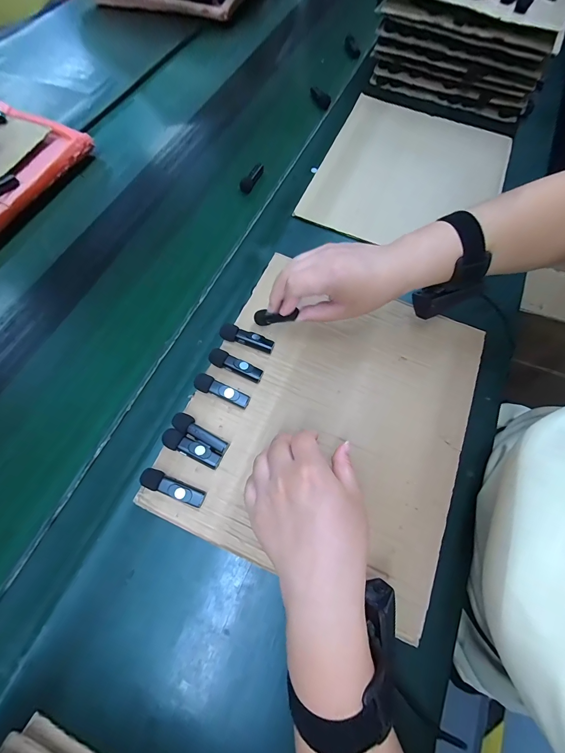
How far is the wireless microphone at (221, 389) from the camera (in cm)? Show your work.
Edges: (194, 379), (248, 403)
Real size across the line of sight: about 6.5 cm
Size in pixels = sqrt((248 - 194)^2 + (403 - 379)^2) = 59 px
Focal length: about 310 px
Depth = focal length * real size / size in pixels = 310 * 6.5 / 59 = 34.2 cm
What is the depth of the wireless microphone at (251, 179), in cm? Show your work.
Edges: (261, 163), (241, 193)
Real size across the line of sight: about 6.0 cm
Size in pixels = sqrt((261 - 241)^2 + (193 - 163)^2) = 36 px
Depth = focal length * real size / size in pixels = 310 * 6.0 / 36 = 51.7 cm
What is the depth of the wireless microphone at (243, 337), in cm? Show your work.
Edges: (220, 329), (273, 346)
Real size across the line of sight: about 6.7 cm
Size in pixels = sqrt((273 - 220)^2 + (346 - 329)^2) = 56 px
Depth = focal length * real size / size in pixels = 310 * 6.7 / 56 = 37.1 cm
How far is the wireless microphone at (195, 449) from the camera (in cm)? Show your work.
Edges: (162, 435), (219, 464)
Real size across the line of sight: about 6.6 cm
Size in pixels = sqrt((219 - 162)^2 + (464 - 435)^2) = 64 px
Depth = focal length * real size / size in pixels = 310 * 6.6 / 64 = 32.0 cm
